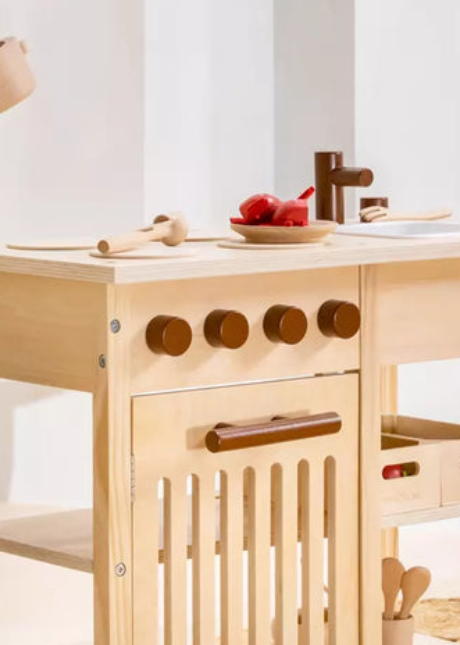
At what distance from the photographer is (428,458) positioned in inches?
84.6

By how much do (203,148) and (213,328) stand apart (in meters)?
1.58

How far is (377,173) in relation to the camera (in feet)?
11.4

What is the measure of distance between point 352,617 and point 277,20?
71.5 inches

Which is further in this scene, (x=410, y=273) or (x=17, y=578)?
(x=17, y=578)

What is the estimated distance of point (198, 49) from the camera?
337cm

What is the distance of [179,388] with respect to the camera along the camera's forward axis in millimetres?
1878

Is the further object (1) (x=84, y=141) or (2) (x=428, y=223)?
(1) (x=84, y=141)

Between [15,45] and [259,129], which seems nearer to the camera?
[15,45]

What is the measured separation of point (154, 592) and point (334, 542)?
0.82ft

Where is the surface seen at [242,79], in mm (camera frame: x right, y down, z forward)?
(26, -495, 3536)

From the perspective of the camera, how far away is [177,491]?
189 cm

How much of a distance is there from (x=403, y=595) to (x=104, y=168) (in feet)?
3.75

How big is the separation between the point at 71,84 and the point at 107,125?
99 millimetres

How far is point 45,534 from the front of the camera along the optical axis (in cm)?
204

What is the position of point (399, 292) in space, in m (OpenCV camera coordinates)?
(0.20, -0.04, 2.06)

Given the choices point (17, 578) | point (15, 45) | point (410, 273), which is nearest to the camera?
point (15, 45)

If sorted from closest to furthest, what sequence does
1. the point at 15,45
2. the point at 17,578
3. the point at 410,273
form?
the point at 15,45, the point at 410,273, the point at 17,578

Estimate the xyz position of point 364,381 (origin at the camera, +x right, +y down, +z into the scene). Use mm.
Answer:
(157, 68, 2036)

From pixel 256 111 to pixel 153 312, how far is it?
179cm

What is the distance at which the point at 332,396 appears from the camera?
2.01 m

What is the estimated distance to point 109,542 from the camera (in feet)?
6.01

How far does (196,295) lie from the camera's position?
1.88 m
